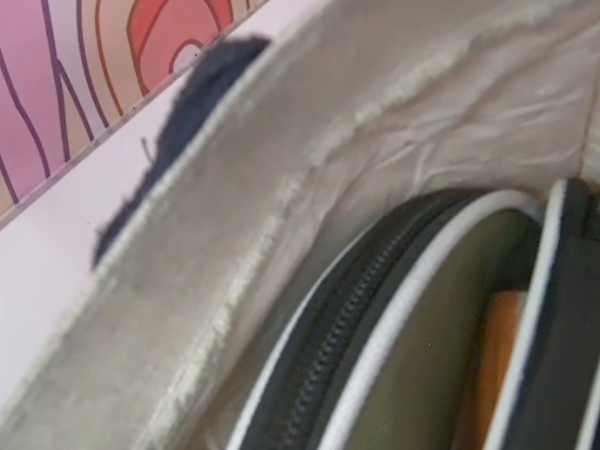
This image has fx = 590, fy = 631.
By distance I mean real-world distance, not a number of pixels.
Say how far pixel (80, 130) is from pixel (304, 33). 41.6 cm.
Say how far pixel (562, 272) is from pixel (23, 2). 39.1 cm.
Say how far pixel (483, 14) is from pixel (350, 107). 2.6 cm.
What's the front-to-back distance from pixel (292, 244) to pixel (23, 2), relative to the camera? 29.4 cm.
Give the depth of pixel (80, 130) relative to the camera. 47.0 cm.
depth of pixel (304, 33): 9.1 cm.
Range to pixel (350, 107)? 10.2 cm.
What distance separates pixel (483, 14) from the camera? 10.4 cm.
